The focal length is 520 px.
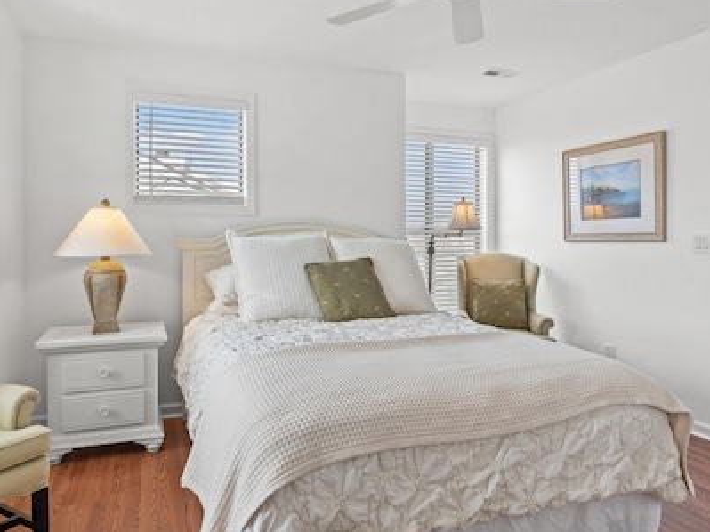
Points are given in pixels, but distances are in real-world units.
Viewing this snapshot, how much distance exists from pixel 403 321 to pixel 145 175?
79.4 inches

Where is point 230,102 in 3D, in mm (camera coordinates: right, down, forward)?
(-900, -1176, 3585)

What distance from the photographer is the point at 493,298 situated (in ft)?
13.7

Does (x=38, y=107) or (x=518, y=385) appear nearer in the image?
(x=518, y=385)

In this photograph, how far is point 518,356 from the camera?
2047mm

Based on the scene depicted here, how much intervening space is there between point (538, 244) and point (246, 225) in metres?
2.60

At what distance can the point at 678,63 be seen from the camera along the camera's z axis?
11.4 feet

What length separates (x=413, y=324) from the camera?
2.71m

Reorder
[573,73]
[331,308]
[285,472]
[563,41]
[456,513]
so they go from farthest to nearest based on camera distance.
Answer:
[573,73] > [563,41] > [331,308] > [456,513] > [285,472]

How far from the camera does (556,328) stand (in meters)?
4.52

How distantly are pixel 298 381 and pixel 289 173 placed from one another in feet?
7.65

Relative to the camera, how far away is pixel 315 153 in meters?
3.81

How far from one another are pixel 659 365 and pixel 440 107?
110 inches

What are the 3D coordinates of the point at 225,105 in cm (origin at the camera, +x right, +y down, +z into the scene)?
(-93, -115, 357)

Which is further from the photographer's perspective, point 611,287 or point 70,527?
point 611,287

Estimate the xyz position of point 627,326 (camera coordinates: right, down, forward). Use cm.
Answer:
(192, 42, 390)

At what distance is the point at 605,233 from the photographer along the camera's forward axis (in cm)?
402

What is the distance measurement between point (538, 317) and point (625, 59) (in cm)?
196

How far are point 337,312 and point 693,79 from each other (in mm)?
2685

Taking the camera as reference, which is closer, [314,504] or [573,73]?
[314,504]

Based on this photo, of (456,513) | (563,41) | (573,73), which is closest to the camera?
(456,513)

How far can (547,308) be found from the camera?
4.58 m

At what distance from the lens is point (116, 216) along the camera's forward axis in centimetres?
287
